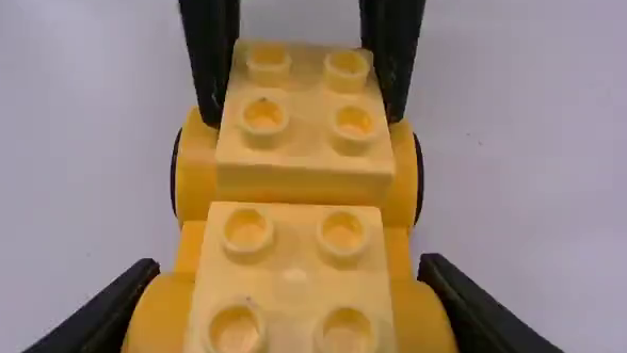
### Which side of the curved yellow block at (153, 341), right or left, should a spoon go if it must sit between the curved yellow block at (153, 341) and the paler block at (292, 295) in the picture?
right

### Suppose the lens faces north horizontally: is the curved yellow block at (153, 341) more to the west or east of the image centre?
west

